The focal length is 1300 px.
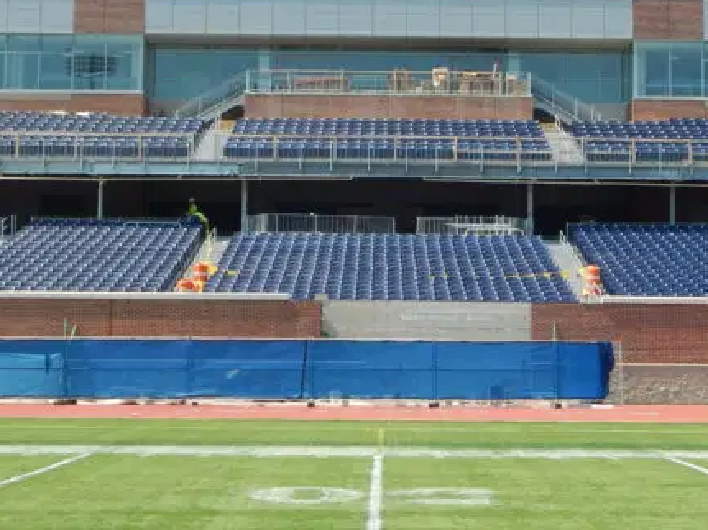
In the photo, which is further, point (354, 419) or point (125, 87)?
point (125, 87)

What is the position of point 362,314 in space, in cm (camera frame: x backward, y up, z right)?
(-3641, -137, 23)

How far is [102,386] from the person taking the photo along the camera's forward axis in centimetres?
3156

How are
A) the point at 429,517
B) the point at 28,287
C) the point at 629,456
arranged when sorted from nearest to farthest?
the point at 429,517, the point at 629,456, the point at 28,287

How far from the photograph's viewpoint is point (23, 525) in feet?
36.0

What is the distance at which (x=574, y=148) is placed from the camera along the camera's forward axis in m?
45.0

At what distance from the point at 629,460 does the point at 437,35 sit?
34.8 m

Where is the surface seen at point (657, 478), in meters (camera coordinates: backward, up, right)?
(-15.00, -2.45, 3.50)

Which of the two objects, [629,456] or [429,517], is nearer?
[429,517]

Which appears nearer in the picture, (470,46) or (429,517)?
(429,517)

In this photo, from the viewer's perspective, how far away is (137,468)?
15959 millimetres

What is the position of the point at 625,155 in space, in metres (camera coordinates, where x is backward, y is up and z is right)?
(-44.15, 3.77, 9.29)

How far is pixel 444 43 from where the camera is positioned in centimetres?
5101

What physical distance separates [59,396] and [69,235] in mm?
11970

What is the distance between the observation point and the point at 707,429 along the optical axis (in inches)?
967

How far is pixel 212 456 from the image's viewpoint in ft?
57.9

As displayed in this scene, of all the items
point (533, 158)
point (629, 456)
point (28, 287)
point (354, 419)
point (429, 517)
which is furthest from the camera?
point (533, 158)

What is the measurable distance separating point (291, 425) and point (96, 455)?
293 inches

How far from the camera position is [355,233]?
1682 inches

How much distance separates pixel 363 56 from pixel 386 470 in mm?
37192

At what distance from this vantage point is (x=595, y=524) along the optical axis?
36.7ft

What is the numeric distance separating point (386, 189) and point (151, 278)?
40.2 ft

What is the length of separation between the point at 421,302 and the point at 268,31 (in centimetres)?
1780
